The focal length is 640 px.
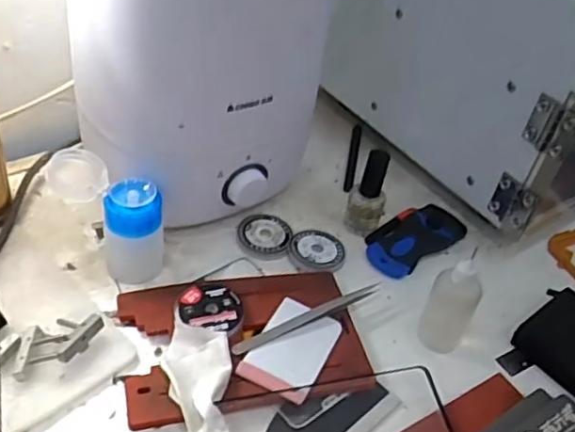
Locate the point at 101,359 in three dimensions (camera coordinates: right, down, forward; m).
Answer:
(-0.126, 0.097, 0.434)

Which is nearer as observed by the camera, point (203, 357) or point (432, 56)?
point (203, 357)

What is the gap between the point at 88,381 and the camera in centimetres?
42.3

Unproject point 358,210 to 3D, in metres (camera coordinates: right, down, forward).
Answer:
(0.062, -0.005, 0.559)

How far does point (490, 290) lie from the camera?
0.558 metres

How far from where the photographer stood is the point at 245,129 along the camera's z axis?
18.93 inches

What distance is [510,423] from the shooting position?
16.95 inches

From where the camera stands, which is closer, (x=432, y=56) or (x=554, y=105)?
(x=554, y=105)

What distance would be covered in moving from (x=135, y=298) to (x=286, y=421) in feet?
0.470

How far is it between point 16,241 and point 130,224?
0.334 ft

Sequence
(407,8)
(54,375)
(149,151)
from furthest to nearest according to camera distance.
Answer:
(407,8)
(149,151)
(54,375)

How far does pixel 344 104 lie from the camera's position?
0.681 meters

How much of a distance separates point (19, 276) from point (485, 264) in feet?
1.284

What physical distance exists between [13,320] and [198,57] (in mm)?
218

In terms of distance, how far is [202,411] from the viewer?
39.0 centimetres

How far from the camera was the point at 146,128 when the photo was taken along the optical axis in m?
0.451

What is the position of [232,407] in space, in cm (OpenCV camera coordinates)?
(-3.5, 12.4, 41.0)

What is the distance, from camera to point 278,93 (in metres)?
0.481

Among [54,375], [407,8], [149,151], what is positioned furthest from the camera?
[407,8]

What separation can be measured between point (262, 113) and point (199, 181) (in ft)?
0.230

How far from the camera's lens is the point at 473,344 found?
49.0cm

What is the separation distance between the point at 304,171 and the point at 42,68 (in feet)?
0.802
